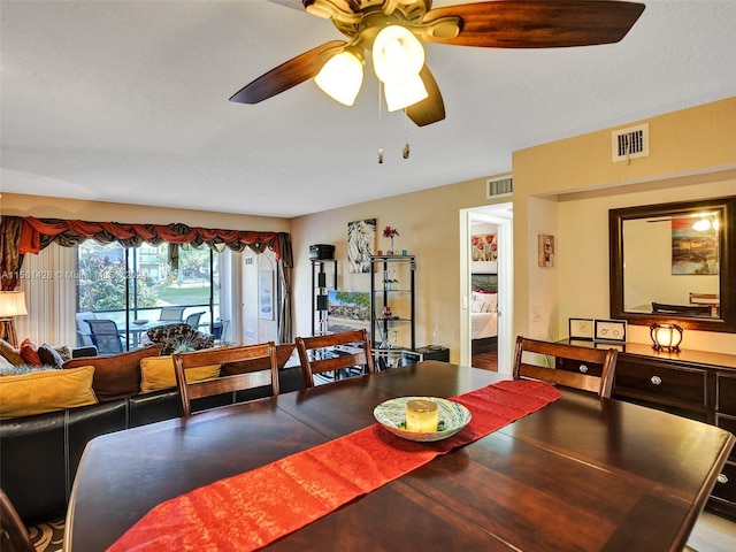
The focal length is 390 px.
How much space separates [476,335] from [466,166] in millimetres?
3378

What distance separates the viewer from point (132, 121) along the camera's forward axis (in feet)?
8.18

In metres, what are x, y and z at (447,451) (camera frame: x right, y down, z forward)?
(0.24, 0.52, 1.16)

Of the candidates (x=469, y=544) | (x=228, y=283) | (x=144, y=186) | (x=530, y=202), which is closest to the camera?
(x=469, y=544)

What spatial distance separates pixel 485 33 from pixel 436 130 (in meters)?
1.54

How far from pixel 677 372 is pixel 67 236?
245 inches

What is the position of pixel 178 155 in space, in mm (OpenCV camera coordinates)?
(-1578, -1002, 3221)

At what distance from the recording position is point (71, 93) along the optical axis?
6.91ft

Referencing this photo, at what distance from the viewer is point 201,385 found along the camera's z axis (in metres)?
1.61

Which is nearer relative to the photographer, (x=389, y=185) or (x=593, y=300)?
(x=593, y=300)

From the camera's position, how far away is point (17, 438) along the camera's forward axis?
1.99 m

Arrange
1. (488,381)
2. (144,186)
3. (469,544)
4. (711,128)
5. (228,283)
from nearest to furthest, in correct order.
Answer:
(469,544), (488,381), (711,128), (144,186), (228,283)

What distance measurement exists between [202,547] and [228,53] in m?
1.87

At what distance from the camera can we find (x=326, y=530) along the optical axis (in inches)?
32.2

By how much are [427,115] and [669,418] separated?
60.5 inches

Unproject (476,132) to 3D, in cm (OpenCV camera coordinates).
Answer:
(77, -101, 272)

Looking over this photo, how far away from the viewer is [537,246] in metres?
3.07

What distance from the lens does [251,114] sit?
2.40m

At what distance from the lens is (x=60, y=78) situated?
1.95m

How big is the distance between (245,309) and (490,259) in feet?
15.3

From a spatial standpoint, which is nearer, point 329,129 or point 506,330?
point 329,129

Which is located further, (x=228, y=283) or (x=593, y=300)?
(x=228, y=283)

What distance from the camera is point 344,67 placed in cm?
125
